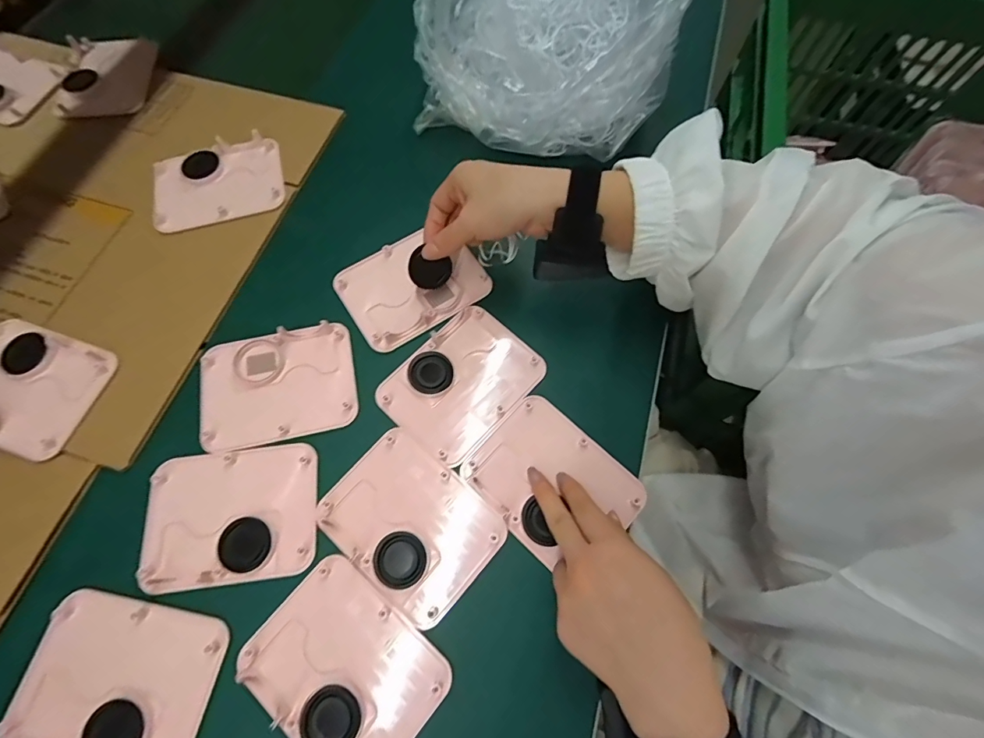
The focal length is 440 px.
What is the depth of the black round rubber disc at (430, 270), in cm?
38.8
